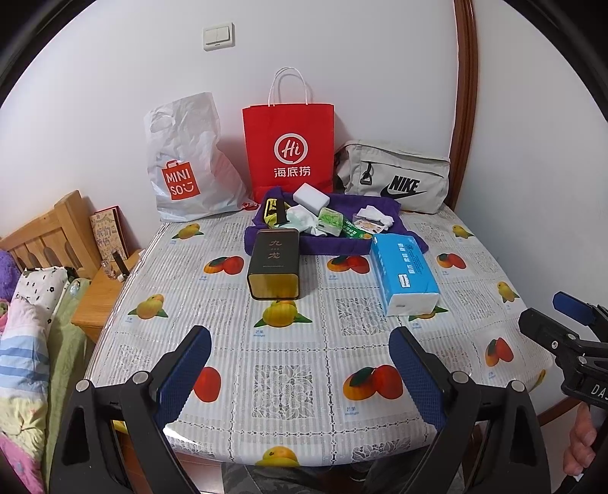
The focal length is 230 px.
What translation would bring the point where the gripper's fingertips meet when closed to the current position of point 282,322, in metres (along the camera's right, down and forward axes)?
(-0.027, 0.055, 0.223)

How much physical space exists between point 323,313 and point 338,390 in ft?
0.43

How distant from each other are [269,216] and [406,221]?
1.185ft

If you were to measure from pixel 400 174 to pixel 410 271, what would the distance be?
1.147ft

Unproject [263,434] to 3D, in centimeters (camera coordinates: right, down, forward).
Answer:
(-4.4, 20.5, 22.5)

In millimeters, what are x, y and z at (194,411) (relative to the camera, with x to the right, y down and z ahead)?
(-139, 193, 239)

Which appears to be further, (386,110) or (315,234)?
(386,110)

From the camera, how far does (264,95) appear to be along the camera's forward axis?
21.19 inches

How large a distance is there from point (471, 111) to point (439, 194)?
379 mm

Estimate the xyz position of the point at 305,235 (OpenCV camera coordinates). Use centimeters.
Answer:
(1.1, -6.2, 49.8)

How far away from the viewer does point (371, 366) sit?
0.29 meters

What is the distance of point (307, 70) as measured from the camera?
49.7cm

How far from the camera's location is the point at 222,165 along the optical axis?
516 mm

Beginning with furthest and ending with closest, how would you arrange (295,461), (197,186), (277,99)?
1. (277,99)
2. (197,186)
3. (295,461)

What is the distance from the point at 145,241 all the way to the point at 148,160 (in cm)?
45.8

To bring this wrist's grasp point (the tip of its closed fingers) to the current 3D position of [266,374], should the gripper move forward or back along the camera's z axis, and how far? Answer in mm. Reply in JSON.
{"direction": "forward", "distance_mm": 158}

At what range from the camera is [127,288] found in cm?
39.8

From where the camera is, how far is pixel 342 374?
0.941ft

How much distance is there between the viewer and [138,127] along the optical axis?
0.52 m

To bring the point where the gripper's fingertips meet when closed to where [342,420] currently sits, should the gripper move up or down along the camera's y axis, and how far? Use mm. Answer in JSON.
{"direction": "down", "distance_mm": 158}

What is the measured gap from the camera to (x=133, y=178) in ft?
2.06

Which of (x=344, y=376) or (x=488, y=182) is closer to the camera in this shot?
(x=344, y=376)

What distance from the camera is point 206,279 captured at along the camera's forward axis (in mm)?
423

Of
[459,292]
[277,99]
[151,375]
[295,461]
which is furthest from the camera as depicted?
[277,99]

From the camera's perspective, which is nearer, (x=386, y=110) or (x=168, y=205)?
(x=168, y=205)

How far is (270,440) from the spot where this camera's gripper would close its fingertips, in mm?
200

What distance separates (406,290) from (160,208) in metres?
0.63
